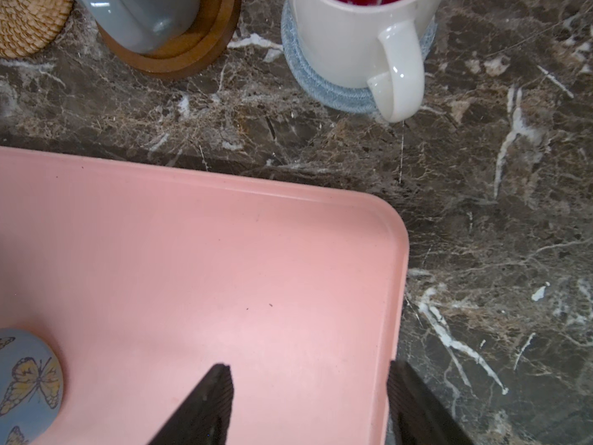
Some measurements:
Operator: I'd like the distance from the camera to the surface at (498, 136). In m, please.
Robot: 0.183 m
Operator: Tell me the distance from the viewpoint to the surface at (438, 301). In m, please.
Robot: 0.193 m
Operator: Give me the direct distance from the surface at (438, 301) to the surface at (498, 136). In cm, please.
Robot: 11.4 cm
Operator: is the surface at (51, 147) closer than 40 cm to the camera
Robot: Yes
